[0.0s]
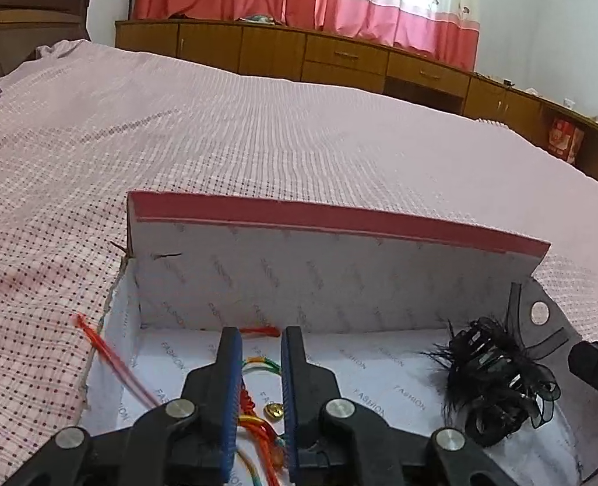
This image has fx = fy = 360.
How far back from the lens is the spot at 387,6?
199 cm
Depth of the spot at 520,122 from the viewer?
189 cm
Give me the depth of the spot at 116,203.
27 cm
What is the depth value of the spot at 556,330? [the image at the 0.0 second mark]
20 cm
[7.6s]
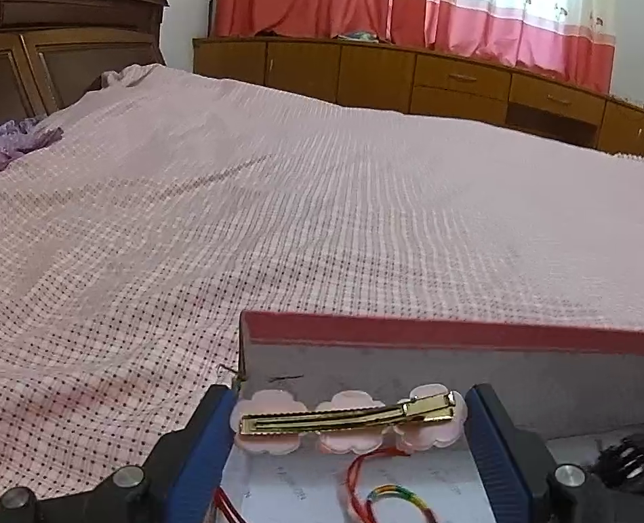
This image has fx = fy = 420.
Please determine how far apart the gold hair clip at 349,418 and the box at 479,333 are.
9 cm
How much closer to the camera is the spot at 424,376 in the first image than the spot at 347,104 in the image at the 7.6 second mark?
175 cm
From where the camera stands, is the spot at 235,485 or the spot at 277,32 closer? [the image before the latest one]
The spot at 235,485
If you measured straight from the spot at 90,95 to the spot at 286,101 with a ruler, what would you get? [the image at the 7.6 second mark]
48 cm
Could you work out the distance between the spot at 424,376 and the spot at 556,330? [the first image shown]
11 cm
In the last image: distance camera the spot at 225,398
10 cm
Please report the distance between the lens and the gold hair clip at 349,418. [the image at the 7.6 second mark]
10 cm
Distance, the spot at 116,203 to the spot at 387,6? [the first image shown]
246 cm
